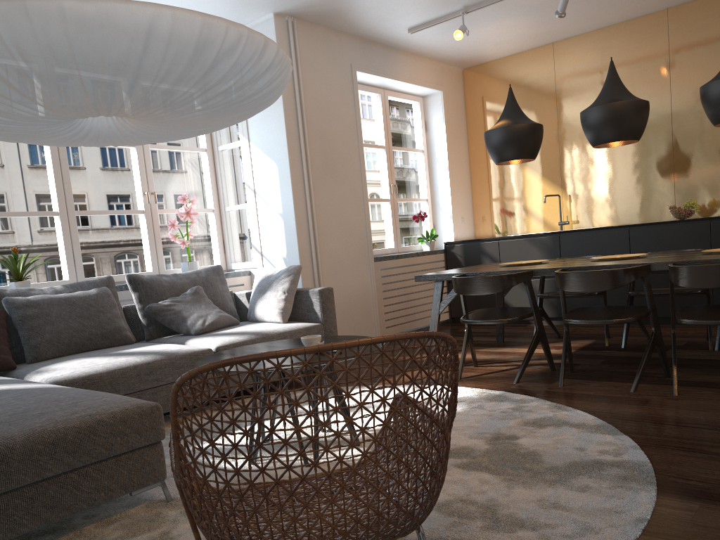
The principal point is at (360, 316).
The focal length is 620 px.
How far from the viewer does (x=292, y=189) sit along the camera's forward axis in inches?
197

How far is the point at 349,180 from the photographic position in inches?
218

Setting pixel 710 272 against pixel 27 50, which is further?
pixel 710 272

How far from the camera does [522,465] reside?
2.43m

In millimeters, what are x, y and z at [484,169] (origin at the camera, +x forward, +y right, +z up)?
(6992, 1403, 1652)

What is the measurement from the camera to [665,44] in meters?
5.66

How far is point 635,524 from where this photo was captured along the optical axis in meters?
1.87

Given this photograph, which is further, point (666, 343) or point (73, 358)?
point (666, 343)

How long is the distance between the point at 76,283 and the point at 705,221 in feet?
15.8

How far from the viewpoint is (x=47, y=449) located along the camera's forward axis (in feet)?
6.65

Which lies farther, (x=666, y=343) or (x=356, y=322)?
(x=356, y=322)

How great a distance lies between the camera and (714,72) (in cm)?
545

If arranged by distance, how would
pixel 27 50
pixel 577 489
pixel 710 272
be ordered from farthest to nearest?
pixel 710 272, pixel 577 489, pixel 27 50

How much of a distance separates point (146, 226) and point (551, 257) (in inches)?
144

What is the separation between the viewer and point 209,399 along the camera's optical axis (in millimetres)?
1276

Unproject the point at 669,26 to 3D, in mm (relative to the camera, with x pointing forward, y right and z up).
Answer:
(5620, 2799, 2625)

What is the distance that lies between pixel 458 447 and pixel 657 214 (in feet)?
14.1

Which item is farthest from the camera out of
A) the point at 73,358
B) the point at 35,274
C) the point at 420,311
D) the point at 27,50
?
the point at 35,274

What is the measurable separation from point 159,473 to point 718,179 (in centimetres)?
540

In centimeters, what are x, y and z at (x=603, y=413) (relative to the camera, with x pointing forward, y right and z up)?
(303, 119, -47)

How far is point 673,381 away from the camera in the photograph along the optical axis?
326cm

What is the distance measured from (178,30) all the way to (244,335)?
2.40 m

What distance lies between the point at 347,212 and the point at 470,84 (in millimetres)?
2585
